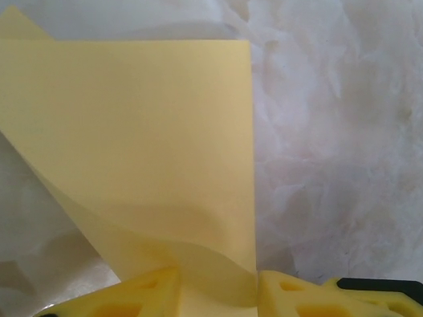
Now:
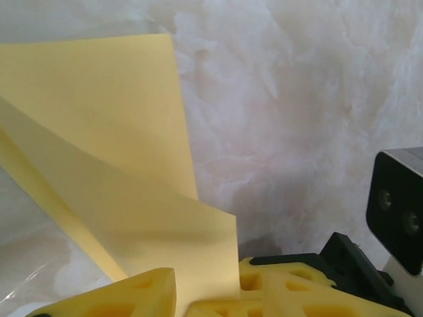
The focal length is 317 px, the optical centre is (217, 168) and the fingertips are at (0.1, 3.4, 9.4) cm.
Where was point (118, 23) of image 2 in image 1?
[193, 6]
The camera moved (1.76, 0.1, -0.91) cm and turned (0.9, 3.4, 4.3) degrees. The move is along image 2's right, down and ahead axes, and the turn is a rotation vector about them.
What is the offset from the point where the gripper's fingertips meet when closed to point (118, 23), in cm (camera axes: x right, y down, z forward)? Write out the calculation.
Same point in image 1: (193, 6)
Lens distortion: small
Without the rotation = (193, 6) rotated by (-0.9, -3.4, -4.3) degrees = (162, 14)
Parallax in x = 162 - 118 = 44 px
Pixels from centre = 162 - 217 = -55 px
Depth = (focal length * move right - pixels from centre * move ahead) / parallax = (317 * 1.76 - (-55) * (-0.91)) / 44 = (557.92 - 50.05) / 44 = 507.87 / 44 = 11.5 cm
Right of the camera = (x - centre x) * depth / focal length = (118 - 217) * 11.5 / 317 = -3.6 cm
Down from the camera = (y - centre y) * depth / focal length = (23 - 168) * 11.5 / 317 = -5.3 cm
Offset = (right, down, depth) - fingertips = (-3.6, -5.3, 11.5) - (0.1, 3.4, 9.4) = (-3.7, -8.7, 2.1) cm
Would the fingertips close on that exact spot? no
